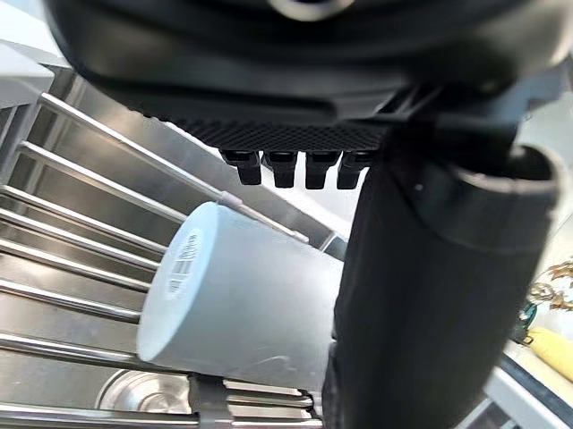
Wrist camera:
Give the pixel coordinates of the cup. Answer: (233, 305)
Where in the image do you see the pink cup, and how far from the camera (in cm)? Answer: can't see any pink cup
